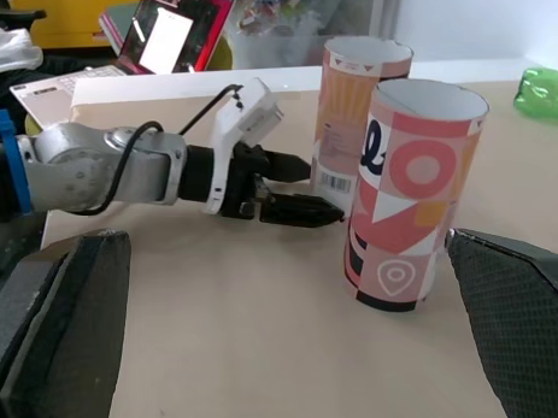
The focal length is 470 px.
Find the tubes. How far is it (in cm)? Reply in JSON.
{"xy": [413, 198], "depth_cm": 29.1}
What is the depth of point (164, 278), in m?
0.358
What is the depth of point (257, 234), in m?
0.403
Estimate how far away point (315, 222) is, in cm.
41.2
